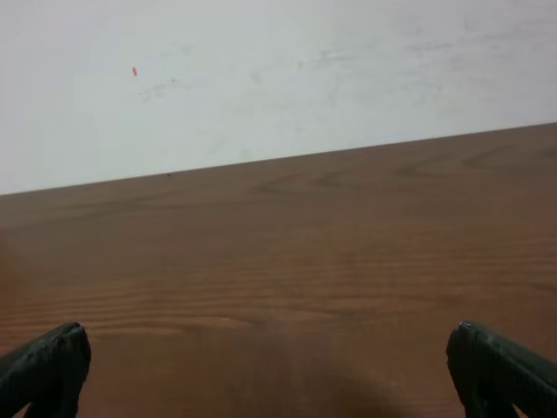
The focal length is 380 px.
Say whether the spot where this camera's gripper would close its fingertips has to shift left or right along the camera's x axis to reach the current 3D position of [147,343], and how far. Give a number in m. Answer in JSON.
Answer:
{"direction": "left", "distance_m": 0.108}

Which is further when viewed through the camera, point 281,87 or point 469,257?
point 281,87

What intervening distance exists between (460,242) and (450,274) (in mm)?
53

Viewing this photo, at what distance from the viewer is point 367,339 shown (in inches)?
11.52

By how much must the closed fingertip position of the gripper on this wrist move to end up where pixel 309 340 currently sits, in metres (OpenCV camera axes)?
(0.027, 0.070, 0.203)

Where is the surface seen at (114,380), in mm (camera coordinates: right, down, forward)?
(-127, 133, 288)

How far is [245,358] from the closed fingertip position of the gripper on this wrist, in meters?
0.214

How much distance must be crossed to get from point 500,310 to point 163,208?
0.413 meters

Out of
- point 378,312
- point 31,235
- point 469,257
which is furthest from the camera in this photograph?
point 31,235

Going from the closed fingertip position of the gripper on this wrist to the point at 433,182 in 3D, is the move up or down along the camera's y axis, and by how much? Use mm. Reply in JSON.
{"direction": "up", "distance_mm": 68}

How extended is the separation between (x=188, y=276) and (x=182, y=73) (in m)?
0.324

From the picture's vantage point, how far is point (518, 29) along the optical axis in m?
0.545

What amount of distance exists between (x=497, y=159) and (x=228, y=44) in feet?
1.346

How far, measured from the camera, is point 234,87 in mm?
567

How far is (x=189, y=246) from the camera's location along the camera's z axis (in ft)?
1.425

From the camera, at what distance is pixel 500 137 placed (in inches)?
23.01

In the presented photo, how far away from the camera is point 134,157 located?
619 mm

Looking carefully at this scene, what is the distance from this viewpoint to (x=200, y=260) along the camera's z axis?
1.337ft

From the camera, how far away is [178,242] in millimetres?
445

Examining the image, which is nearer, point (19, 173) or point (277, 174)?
point (277, 174)

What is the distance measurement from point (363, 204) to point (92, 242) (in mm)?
343

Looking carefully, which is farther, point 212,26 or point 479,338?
point 212,26

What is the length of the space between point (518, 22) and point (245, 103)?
0.409 metres

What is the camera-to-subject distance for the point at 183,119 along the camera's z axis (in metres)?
0.591

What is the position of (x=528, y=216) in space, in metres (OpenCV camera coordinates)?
(0.266, 0.008, 0.403)

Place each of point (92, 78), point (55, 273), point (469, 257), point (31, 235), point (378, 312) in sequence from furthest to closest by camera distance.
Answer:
1. point (92, 78)
2. point (31, 235)
3. point (55, 273)
4. point (469, 257)
5. point (378, 312)

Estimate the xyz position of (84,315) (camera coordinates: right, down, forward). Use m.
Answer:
(-0.186, 0.102, 0.355)
